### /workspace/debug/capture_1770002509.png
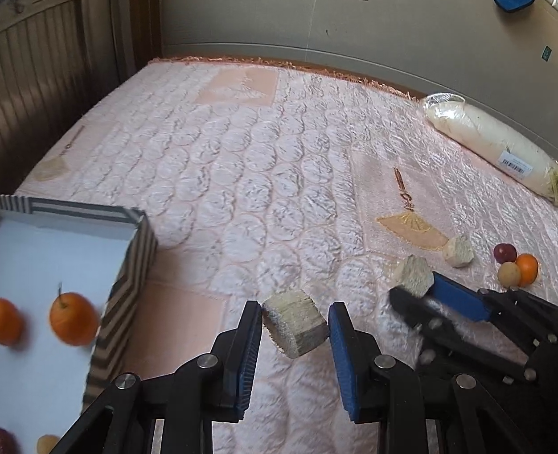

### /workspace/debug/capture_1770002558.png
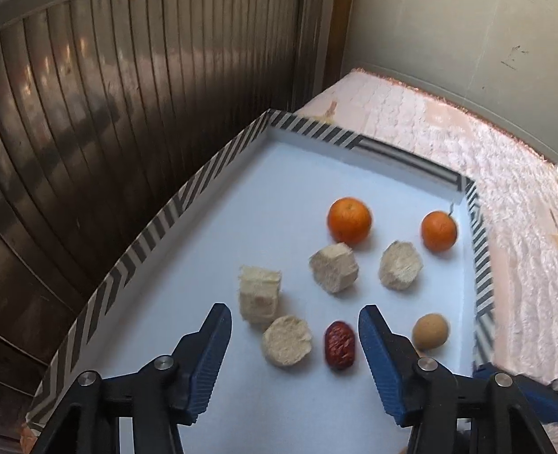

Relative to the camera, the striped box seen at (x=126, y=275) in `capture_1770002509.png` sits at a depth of 13.6 cm.
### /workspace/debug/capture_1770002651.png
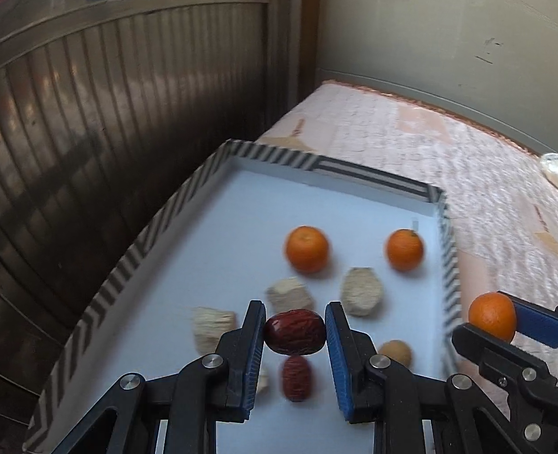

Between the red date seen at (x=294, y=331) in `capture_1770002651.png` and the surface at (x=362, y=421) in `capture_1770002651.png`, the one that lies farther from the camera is the red date seen at (x=294, y=331) in `capture_1770002651.png`.
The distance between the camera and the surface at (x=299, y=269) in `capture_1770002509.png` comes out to 18.4 cm.
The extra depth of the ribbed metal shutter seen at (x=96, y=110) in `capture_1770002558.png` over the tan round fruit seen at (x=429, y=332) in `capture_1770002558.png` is 6.3 cm.
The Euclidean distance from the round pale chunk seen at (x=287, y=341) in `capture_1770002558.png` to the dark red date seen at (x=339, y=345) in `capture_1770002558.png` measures 2.9 cm.
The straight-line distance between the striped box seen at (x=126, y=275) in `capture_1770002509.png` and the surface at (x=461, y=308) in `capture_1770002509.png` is 21.3 cm.
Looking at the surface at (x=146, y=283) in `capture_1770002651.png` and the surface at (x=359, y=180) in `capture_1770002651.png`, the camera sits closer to the surface at (x=146, y=283) in `capture_1770002651.png`.
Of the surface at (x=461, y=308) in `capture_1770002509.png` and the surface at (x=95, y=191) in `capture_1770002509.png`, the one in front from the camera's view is the surface at (x=461, y=308) in `capture_1770002509.png`.
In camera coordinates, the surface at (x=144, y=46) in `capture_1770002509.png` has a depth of 50.6 cm.
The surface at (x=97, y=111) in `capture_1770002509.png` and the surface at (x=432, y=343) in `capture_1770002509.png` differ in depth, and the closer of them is the surface at (x=432, y=343) in `capture_1770002509.png`.
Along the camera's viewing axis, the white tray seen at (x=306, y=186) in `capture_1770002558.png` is 24.3 cm out.
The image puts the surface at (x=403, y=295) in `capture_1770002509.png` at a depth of 15.7 cm.
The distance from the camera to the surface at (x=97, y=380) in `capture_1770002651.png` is 13.5 cm.
